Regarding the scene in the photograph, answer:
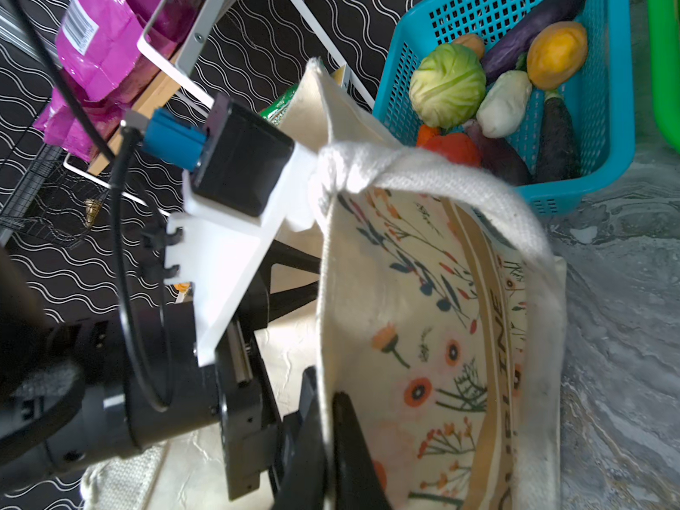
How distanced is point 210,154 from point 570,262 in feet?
1.16

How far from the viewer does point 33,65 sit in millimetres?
595

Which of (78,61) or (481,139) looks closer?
(78,61)

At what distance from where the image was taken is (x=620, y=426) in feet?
0.81

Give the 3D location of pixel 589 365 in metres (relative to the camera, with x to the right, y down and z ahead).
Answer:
(0.224, 0.093, 0.269)

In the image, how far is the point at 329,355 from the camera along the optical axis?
0.263 ft

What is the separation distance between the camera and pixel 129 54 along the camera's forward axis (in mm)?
236

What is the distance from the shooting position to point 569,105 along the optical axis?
341 mm

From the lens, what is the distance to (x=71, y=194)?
24.99 inches

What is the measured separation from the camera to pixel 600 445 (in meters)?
0.25

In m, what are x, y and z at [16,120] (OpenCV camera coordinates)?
(-0.676, -0.265, 0.571)

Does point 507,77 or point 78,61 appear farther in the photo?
point 507,77

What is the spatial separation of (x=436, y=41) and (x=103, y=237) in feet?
2.66

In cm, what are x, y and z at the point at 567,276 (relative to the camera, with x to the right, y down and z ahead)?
(23.0, 2.0, 30.1)

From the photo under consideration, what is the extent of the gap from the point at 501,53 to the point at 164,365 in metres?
0.50

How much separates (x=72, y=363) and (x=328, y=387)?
107mm

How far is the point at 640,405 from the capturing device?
0.24 metres

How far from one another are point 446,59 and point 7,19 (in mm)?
851

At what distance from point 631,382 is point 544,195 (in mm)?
164

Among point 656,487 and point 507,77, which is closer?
point 656,487

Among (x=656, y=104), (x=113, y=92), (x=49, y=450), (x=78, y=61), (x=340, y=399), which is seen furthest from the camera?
(x=113, y=92)

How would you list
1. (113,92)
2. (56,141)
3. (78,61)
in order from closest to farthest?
(78,61) < (113,92) < (56,141)

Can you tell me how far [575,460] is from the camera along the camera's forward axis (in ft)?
0.83
